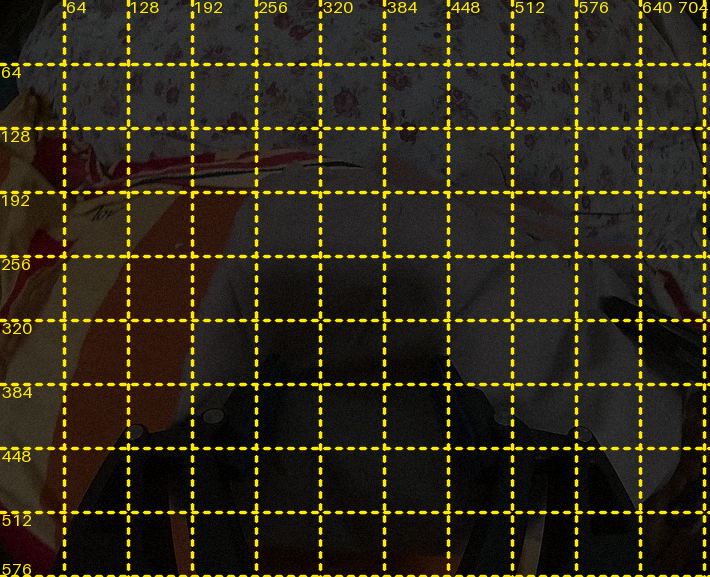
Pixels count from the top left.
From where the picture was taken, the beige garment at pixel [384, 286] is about 5 inches away.
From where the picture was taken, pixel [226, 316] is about 5 inches away.
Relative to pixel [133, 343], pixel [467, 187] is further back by 5 inches.
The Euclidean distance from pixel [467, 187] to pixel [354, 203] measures 6 inches.
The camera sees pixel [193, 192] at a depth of 9 inches.
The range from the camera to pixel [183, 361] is 5 inches.
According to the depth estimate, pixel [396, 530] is 3 inches from the camera.
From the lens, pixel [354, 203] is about 6 inches away.
